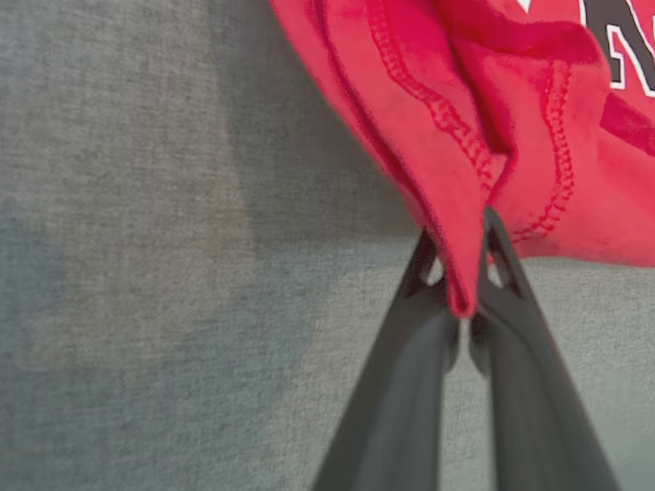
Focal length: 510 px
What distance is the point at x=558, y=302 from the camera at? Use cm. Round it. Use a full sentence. The z-distance from the camera to the point at x=558, y=302 is 19 cm.
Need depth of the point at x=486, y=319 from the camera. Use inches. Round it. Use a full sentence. Seen from the camera, the point at x=486, y=319 lies at a depth of 3 in.
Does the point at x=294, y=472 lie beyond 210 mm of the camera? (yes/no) No.
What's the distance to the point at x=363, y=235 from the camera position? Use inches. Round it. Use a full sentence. Relative to the camera, the point at x=363, y=235 sits at a depth of 6 in.
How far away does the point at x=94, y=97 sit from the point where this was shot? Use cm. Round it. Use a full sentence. The point at x=94, y=97 sits 12 cm from the camera.
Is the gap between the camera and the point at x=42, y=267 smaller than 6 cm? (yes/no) No.
